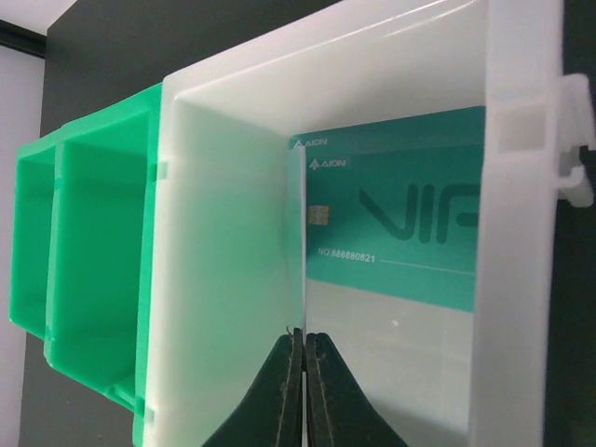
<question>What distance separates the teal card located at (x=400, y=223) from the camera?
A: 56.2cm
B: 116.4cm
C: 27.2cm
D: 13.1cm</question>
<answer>D</answer>
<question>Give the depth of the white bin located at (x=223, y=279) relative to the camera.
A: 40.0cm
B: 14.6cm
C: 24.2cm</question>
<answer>B</answer>
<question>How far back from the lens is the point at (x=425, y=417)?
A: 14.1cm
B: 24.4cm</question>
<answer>A</answer>
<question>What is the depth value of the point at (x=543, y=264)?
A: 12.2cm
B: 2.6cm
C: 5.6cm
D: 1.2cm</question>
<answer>C</answer>
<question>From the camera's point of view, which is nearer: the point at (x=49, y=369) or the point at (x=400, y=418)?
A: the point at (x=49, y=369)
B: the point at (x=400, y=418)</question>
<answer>B</answer>
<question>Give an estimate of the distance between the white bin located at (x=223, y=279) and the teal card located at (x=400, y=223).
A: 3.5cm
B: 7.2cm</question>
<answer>B</answer>
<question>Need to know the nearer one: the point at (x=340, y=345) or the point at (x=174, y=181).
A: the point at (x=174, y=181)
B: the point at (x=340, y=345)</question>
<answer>A</answer>
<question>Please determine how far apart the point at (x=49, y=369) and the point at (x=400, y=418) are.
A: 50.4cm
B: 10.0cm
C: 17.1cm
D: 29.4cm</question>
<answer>A</answer>
